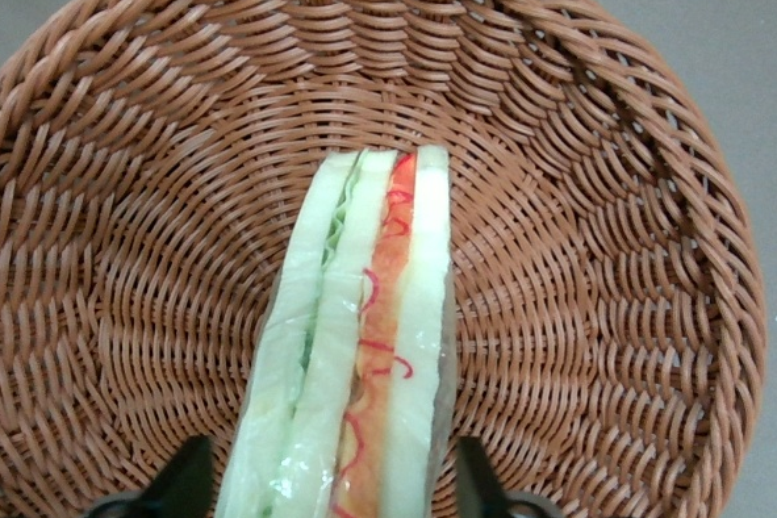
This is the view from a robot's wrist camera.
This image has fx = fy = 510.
### Tell me the along-axis distance from the gripper's tips to the basket at <109, 230>. Answer in centimetres.
6.3 centimeters

### Give the end-effector-frame move to the sandwich at <353, 388>, all three parts. Answer in centimetres.
0.6 centimeters to the right, then 3.2 centimeters up, then 2.9 centimeters back

### The basket at <109, 230>, relative to the gripper: left side or right side?
Left

